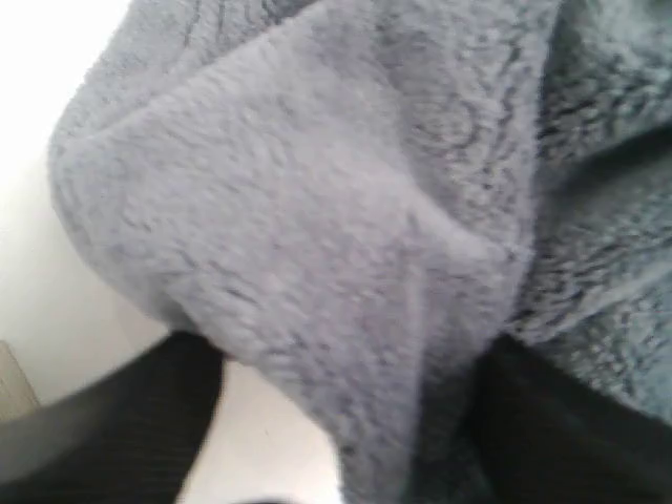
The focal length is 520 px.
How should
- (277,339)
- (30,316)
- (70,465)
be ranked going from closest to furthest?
(70,465), (277,339), (30,316)

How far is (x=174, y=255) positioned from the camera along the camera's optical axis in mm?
93

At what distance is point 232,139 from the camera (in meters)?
0.10

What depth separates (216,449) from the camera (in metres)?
0.17

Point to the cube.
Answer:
[11,381]

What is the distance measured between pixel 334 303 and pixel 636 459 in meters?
0.05

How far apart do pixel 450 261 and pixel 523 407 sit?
2.8 cm

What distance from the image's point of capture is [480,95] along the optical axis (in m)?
0.10

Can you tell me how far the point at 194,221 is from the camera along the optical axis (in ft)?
0.31

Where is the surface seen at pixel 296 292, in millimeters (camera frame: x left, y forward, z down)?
(7, 93, 11)

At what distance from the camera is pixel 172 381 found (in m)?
0.09

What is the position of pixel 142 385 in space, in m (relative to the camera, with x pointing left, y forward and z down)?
(0.030, 0.082, 0.024)

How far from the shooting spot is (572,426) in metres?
0.07

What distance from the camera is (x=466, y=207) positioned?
10.1 cm

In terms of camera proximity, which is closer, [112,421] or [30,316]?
[112,421]

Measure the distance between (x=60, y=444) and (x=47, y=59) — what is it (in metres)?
0.14

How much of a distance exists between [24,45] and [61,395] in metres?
0.11

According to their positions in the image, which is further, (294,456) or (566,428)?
(294,456)
